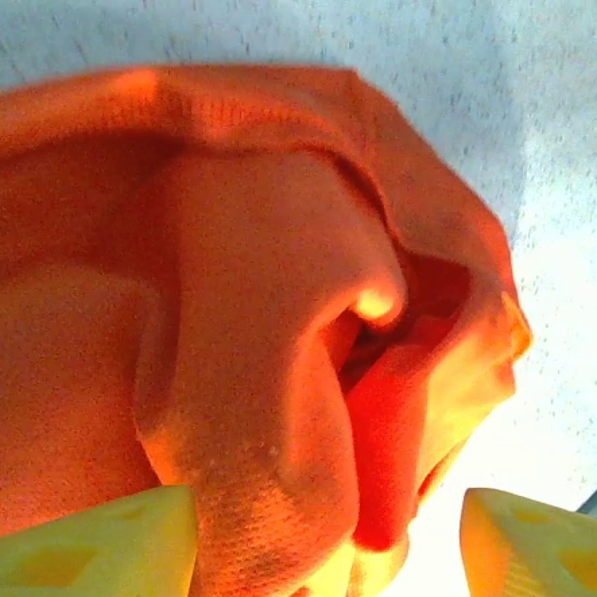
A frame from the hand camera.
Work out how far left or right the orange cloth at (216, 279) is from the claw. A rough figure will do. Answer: Left 28 millimeters
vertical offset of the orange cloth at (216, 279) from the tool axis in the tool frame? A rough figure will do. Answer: Up 23 millimeters
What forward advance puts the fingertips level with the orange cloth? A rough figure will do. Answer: About 53 millimeters
